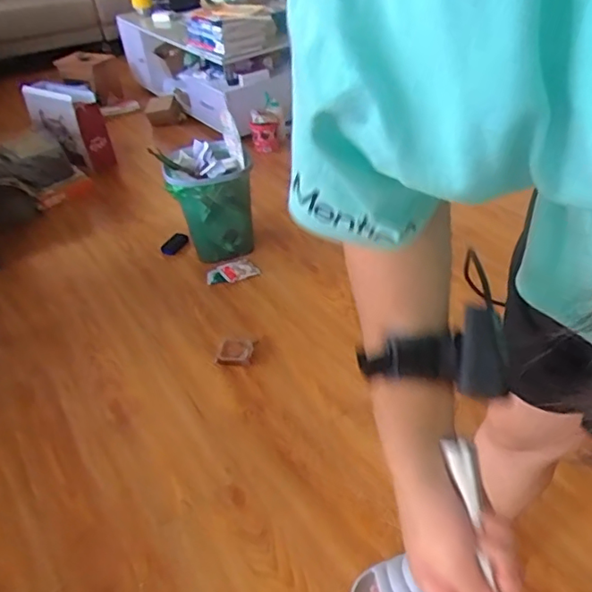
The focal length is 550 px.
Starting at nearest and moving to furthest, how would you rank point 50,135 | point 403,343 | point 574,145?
point 574,145 → point 403,343 → point 50,135

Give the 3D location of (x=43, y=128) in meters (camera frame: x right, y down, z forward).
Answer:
(-1.112, -0.738, 2.464)

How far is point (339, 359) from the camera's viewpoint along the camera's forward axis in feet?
4.76

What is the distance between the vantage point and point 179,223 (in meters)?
2.34

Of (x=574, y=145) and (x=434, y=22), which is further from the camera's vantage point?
(x=574, y=145)

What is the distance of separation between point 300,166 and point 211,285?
1.48 metres

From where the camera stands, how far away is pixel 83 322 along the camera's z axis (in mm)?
1612

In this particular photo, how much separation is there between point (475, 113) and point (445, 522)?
0.27 meters

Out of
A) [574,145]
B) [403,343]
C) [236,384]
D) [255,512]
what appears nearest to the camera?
[574,145]

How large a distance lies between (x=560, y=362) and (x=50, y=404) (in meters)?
1.32

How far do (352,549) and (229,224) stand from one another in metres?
1.12

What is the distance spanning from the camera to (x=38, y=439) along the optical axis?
53.51 inches

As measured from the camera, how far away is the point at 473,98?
0.23 m

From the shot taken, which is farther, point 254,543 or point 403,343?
point 254,543

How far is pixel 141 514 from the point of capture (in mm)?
1180

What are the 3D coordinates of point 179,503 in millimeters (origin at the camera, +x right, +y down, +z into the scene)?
(-251, 449, 1190)

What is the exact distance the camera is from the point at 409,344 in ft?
1.29

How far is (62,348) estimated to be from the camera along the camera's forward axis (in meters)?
1.64

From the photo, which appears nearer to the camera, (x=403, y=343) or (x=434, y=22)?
(x=434, y=22)

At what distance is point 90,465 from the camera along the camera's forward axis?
4.228 feet

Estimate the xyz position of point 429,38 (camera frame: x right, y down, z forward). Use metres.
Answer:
(0.055, -0.105, 0.223)

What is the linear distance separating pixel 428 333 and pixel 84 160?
2425 mm

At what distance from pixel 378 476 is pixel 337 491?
0.09 meters
